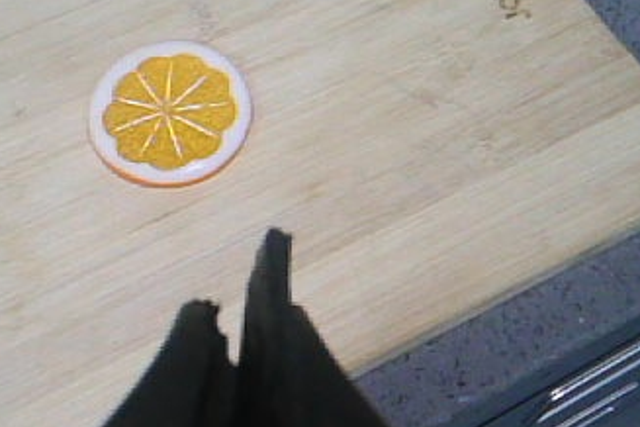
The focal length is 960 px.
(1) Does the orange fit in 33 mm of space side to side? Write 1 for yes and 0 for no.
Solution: 0
